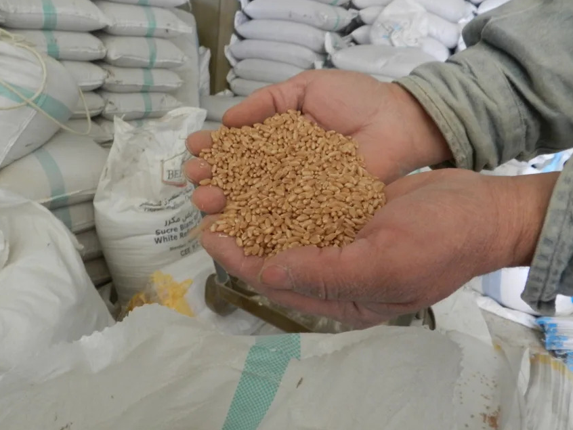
the large white bulk bag located at 146,200 depth value: 1.76 metres
the spot at 219,395 camera range: 1.19 metres
far object the spot at 69,3 vs the spot at 307,350: The spot at 69,3
